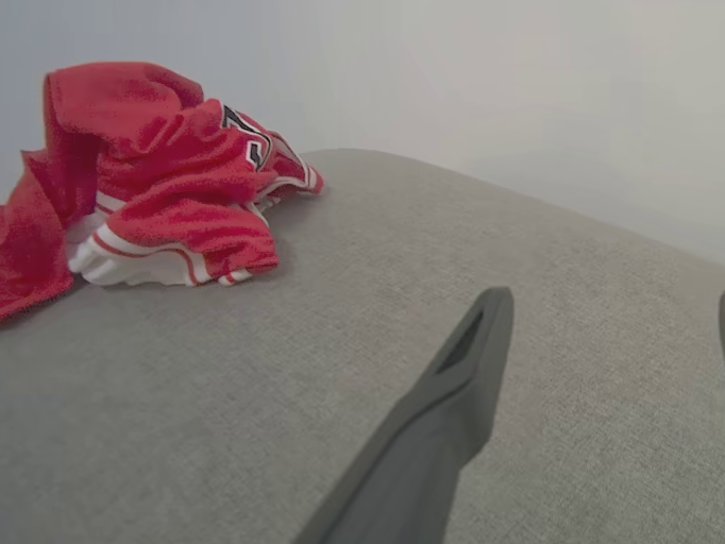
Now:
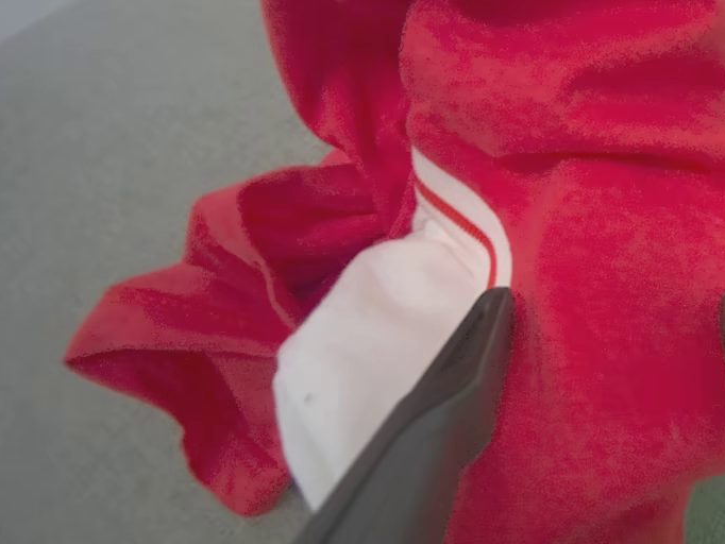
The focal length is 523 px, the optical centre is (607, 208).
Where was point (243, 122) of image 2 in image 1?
[142, 413]
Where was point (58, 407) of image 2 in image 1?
out of view
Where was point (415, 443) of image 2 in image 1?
on the gripper
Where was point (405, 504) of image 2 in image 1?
on the gripper
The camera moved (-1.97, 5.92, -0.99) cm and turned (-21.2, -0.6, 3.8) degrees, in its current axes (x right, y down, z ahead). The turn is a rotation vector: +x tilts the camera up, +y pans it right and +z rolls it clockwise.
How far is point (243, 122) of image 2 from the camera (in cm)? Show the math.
Same point in image 1: (142, 413)
Lens distortion: too large to triangulate
Estimated depth ≈ 25.2 cm
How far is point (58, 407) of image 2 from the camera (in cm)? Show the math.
Same point in image 1: out of view, so can't triangulate
Estimated depth ≈ 17.5 cm
